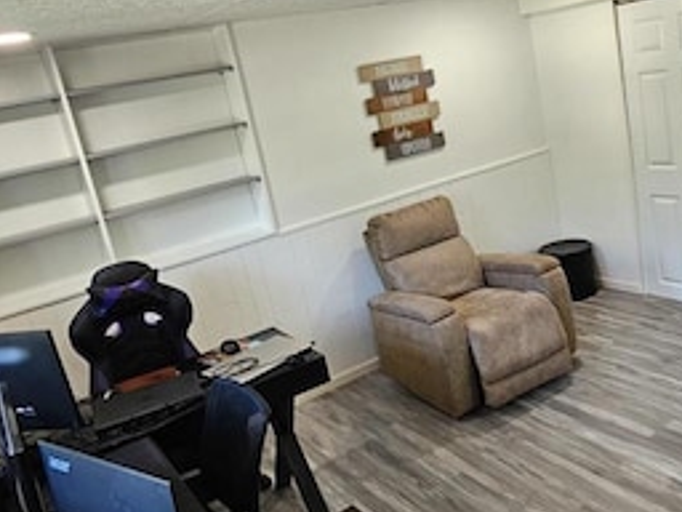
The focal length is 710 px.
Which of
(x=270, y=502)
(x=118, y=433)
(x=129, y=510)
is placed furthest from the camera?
(x=270, y=502)

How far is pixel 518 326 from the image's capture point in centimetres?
352

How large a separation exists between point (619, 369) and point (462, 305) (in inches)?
36.3

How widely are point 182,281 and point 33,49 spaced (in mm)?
1341

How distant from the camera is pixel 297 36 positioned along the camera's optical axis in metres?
4.06

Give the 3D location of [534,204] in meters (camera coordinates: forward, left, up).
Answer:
(5.02, -1.42, 0.38)

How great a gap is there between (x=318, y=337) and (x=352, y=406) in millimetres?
499

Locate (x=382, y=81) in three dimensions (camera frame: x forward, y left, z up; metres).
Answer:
(4.32, -0.27, 1.07)

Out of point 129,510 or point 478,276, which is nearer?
point 129,510

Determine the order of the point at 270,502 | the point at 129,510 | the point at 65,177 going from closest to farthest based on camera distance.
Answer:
the point at 129,510 < the point at 270,502 < the point at 65,177

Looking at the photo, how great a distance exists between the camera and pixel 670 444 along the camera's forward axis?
9.74 feet

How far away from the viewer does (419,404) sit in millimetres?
3860

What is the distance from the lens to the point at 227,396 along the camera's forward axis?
7.90 feet

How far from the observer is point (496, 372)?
3.47 m

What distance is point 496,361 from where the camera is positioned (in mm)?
3462

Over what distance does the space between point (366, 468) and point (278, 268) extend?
131 cm

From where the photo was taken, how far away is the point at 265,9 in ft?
11.6

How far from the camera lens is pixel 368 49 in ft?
14.0

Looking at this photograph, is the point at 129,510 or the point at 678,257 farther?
the point at 678,257

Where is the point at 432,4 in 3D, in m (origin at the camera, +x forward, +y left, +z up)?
(4.44, -0.60, 1.61)

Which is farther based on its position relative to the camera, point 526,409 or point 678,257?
point 678,257

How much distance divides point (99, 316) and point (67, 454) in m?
1.84

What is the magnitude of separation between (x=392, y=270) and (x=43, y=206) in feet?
5.99
